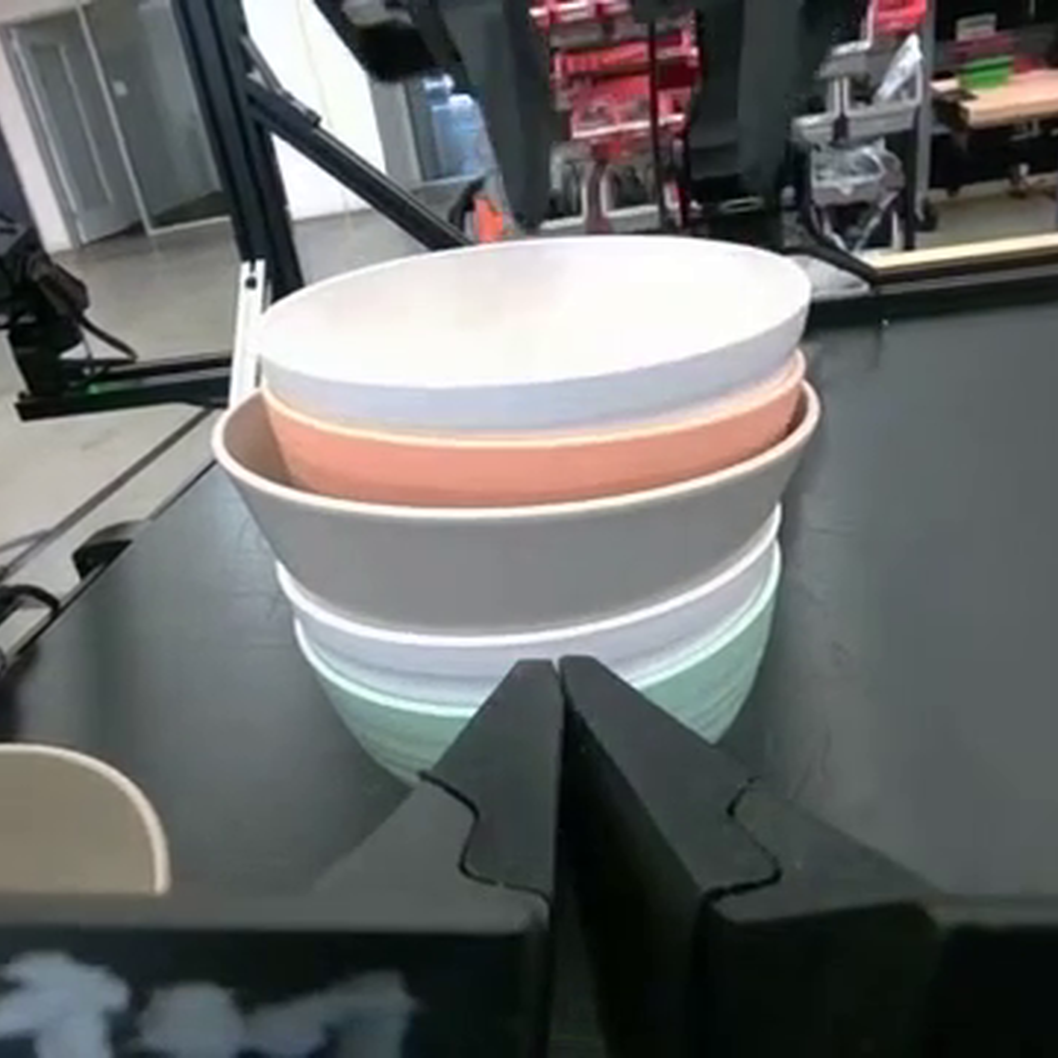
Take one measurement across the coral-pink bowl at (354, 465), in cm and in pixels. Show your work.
True span ~ 12.1 cm
Opposite edges: (285, 457), (794, 417)
Apparent span = sqrt((794 - 285)**2 + (457 - 417)**2) = 511 px
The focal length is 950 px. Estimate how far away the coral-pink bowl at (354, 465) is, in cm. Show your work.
Distance from the camera = focal length * true span / apparent span = 950 * 12.1 / 511 = 22.5 cm
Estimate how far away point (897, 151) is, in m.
2.13
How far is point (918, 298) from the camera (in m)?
0.66
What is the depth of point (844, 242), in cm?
214.9
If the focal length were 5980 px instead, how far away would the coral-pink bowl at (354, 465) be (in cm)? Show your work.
Distance from the camera = focal length * true span / apparent span = 5980 * 12.1 / 511 = 141.6 cm
